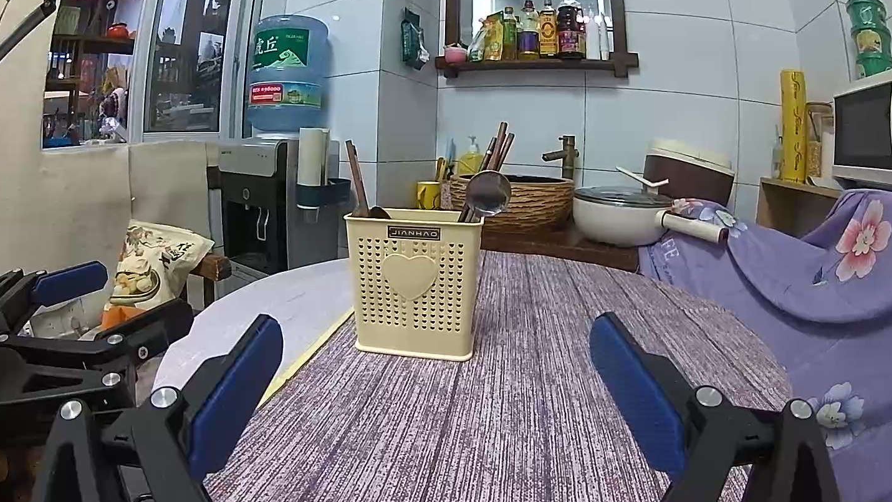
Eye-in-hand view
> I need the width of the metal spoon at (489, 188). (Unit: centimeters) Just the number.
4.5
> At what distance from the camera does the cream perforated utensil holder appear (centimeters)? Just the number.
38.5
> distance camera the metal spoon at (489, 188)
(Unit: centimeters) Just the number.
38.7
> Looking at this photo, what's the depth of the purple striped cloth (centimeters)? Just the number.
21.8
